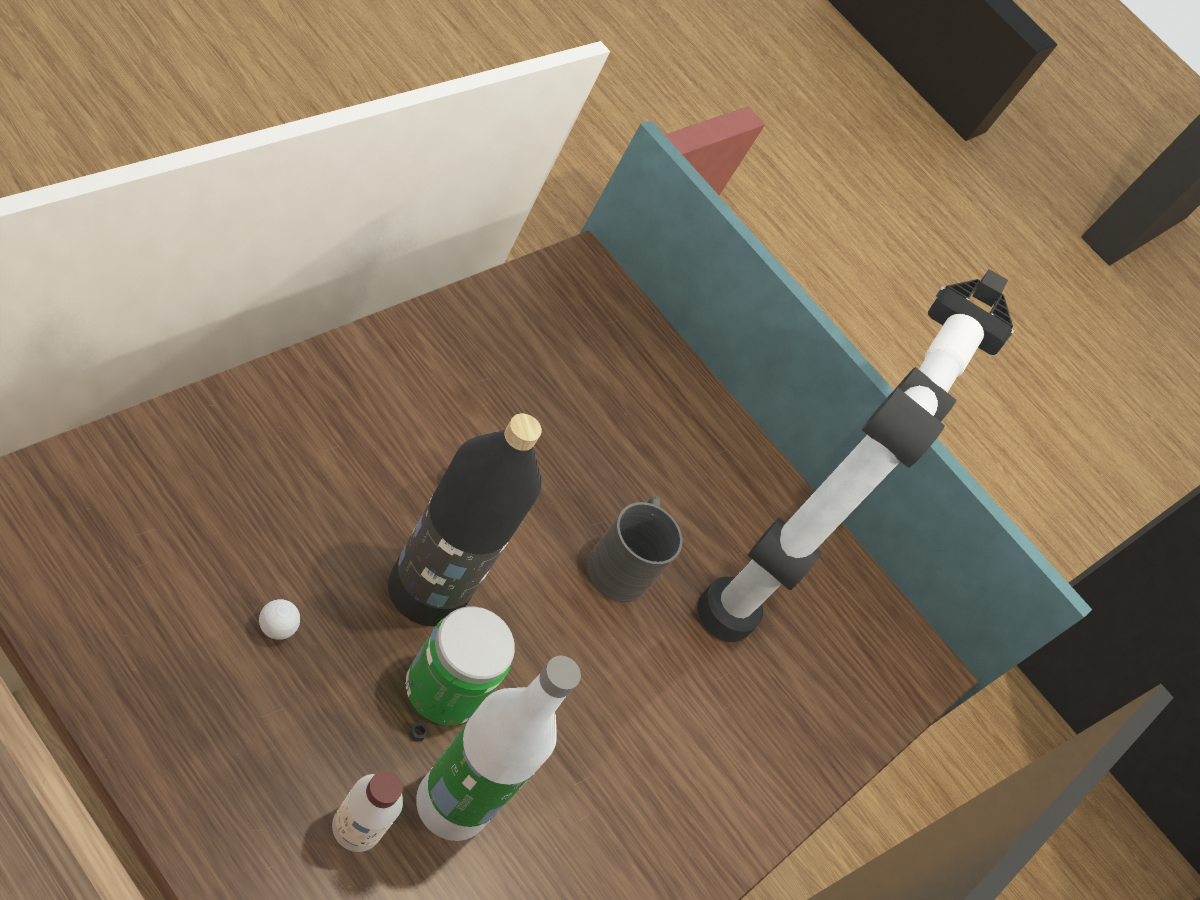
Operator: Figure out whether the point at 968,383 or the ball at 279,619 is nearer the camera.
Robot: ball at 279,619
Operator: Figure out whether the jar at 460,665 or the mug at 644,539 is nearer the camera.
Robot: jar
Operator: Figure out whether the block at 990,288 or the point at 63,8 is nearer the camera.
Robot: block at 990,288
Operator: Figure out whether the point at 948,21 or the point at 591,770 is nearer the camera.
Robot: point at 591,770
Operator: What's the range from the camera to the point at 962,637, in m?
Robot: 1.68
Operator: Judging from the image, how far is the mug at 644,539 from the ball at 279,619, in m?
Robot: 0.44
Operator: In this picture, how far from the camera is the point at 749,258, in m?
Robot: 1.69
